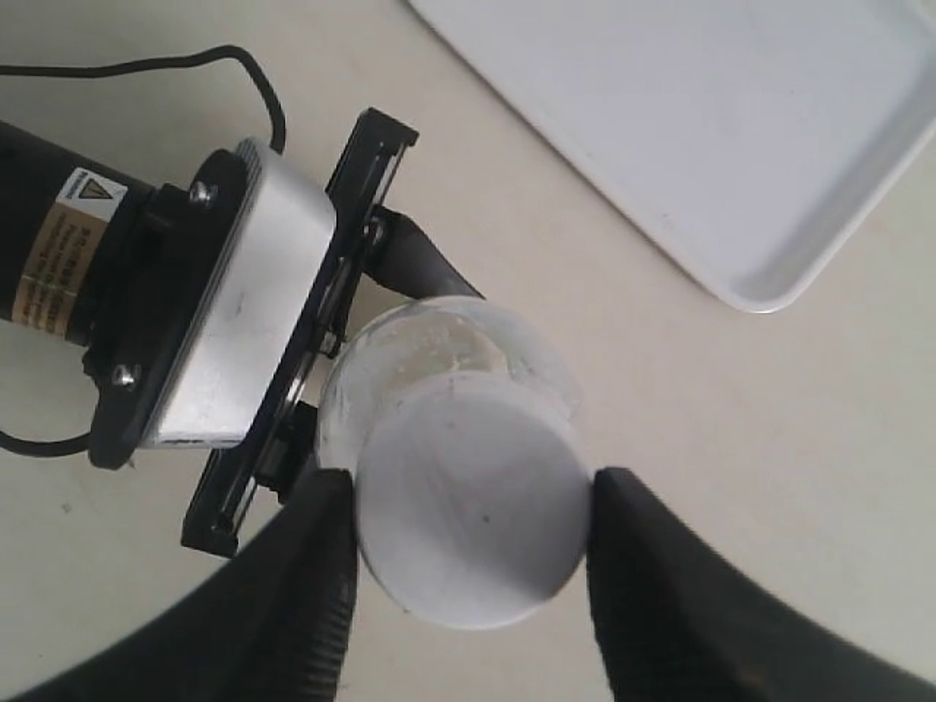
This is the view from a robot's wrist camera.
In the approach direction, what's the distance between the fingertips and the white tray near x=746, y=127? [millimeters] About 285 millimeters.
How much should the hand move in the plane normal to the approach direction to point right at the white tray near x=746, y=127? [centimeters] 14.7 centimeters right; 3.7 centimeters up.
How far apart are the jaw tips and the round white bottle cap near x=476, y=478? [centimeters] About 0.8 centimeters.
